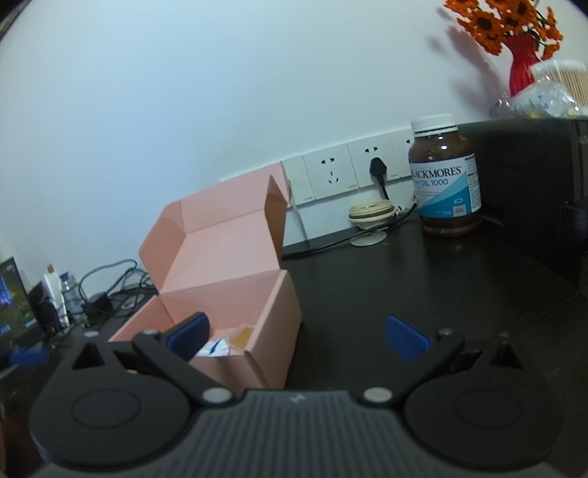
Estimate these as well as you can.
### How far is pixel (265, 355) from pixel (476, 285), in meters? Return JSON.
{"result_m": 0.206}

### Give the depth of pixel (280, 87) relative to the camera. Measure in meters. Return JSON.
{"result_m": 0.444}

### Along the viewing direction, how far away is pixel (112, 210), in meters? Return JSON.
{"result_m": 0.543}

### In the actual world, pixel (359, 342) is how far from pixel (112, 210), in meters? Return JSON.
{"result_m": 0.616}

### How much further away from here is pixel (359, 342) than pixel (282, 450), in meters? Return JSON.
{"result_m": 0.175}

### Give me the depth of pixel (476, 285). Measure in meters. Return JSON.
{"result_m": 0.220}

